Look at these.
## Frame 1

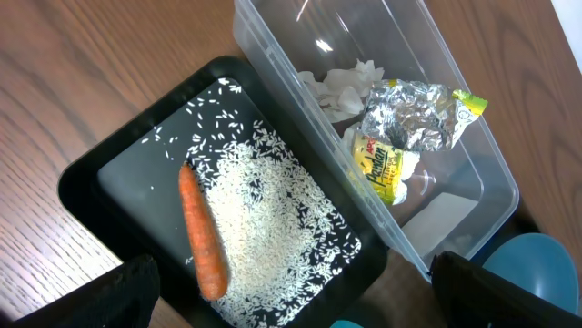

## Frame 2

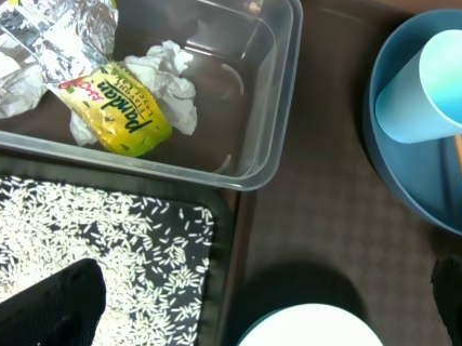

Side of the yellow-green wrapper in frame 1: right.
